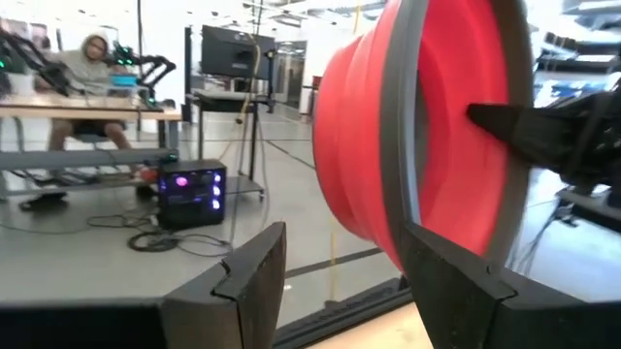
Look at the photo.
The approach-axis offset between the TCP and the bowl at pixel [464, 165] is 13.6 cm.
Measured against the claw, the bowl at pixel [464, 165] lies right.
